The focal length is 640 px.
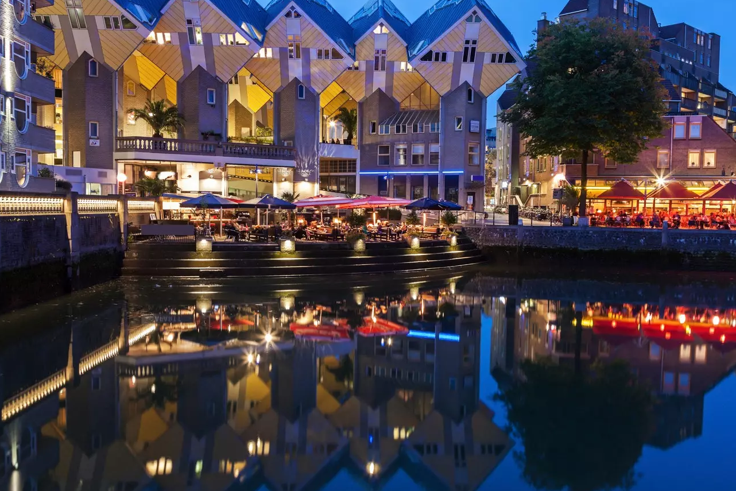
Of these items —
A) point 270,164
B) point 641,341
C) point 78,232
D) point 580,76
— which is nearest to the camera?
point 641,341

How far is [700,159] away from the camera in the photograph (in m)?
50.2

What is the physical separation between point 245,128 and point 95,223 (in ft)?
107

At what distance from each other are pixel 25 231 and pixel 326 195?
2693 cm

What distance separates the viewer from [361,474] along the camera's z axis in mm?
8451

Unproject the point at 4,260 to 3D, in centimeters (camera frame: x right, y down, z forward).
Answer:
(-1043, 43, 1844)

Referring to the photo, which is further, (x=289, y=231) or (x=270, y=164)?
(x=270, y=164)

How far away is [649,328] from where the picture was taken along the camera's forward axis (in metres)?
18.5

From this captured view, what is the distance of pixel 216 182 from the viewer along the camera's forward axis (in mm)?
43998

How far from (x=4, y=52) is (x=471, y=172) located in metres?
36.2

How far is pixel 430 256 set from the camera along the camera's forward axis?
33.1 m

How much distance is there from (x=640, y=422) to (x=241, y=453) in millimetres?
6297

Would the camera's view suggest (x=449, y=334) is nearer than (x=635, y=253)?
Yes

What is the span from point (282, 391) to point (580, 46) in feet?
110

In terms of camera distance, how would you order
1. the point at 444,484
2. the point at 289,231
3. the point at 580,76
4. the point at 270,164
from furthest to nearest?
1. the point at 270,164
2. the point at 580,76
3. the point at 289,231
4. the point at 444,484

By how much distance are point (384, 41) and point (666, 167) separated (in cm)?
2439

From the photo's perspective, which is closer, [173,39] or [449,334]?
[449,334]

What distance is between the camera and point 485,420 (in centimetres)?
1056

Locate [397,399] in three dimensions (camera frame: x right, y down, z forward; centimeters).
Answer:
(53, 277, 1158)

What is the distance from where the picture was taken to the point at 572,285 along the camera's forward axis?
95.2 feet

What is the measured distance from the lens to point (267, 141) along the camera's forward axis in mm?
51316

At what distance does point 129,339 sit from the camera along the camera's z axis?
51.9 ft

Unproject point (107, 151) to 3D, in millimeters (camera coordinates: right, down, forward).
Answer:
(-16853, -6084, 41491)
